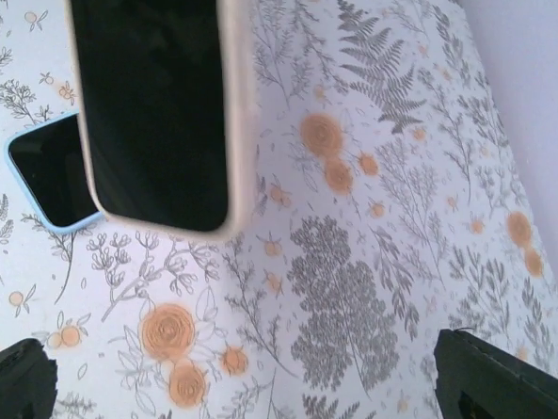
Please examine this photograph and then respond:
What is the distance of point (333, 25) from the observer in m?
0.421

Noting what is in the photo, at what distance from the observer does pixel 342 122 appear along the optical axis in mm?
398

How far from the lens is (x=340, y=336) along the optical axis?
13.62 inches

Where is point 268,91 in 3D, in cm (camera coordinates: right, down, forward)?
(-1.0, -10.6, 36.8)

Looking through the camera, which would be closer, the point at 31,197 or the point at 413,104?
the point at 31,197

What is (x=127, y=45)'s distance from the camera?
0.416ft

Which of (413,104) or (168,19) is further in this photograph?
(413,104)

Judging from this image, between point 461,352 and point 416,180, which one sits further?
point 416,180

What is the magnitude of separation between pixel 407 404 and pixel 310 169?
0.223m

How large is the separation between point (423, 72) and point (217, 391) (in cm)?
39.4

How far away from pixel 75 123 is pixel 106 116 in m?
0.159

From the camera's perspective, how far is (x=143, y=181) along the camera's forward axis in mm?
141

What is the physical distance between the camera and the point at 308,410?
0.319 m

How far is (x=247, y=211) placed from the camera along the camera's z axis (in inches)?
5.15

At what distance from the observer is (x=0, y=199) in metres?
0.251

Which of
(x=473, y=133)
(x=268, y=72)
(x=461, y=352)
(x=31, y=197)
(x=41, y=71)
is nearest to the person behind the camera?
(x=461, y=352)

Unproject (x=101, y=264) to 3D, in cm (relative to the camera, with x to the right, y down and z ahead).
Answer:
(-12.5, 3.8, 27.2)

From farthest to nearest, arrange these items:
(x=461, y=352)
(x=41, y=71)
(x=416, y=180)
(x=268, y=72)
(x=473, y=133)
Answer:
(x=473, y=133) > (x=416, y=180) > (x=268, y=72) > (x=41, y=71) > (x=461, y=352)

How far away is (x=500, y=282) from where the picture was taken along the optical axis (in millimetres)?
447

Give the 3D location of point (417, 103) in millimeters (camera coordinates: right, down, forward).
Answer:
(147, -114, 452)

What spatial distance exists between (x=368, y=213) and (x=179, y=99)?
290 mm

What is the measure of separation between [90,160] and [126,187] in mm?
20

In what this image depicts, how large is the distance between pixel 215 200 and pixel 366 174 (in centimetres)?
28.9
